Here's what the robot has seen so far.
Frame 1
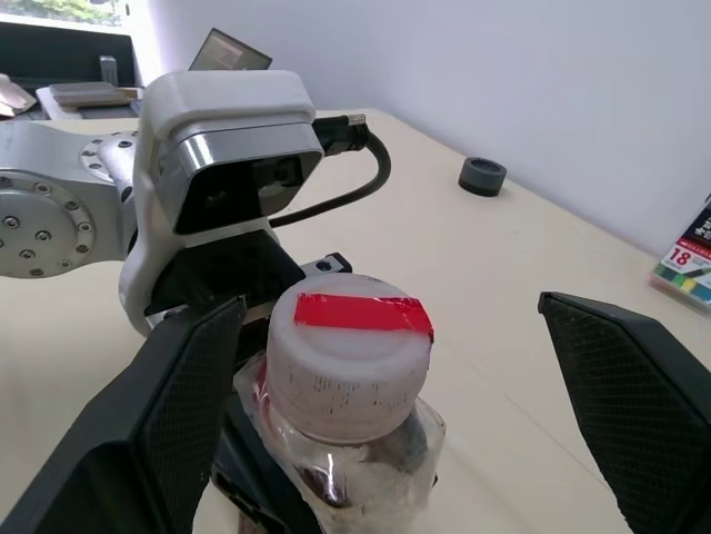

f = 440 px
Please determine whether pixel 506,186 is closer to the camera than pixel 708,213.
no
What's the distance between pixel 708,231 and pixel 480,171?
29.2 cm
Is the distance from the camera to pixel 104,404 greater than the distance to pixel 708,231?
no
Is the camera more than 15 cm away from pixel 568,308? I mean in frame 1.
no
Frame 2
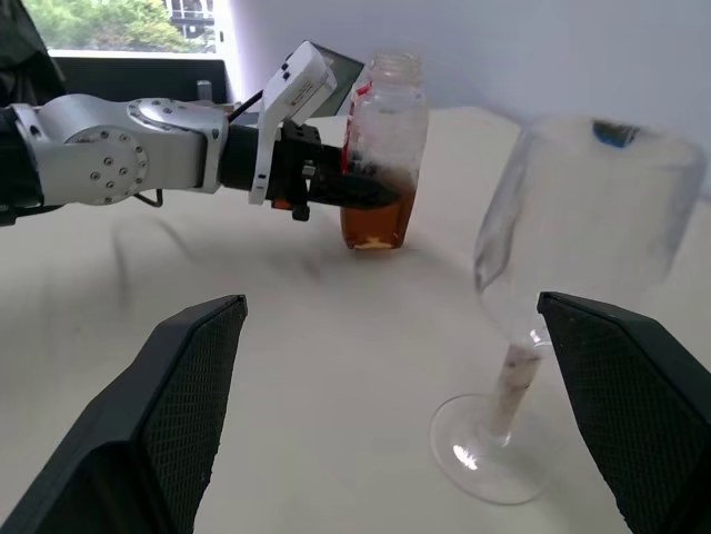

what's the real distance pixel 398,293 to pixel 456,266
7.6 cm
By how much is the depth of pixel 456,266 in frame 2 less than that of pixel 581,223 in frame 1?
25.5 cm
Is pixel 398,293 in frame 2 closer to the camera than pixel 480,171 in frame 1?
yes
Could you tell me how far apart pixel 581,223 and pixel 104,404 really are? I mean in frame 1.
72.4 cm
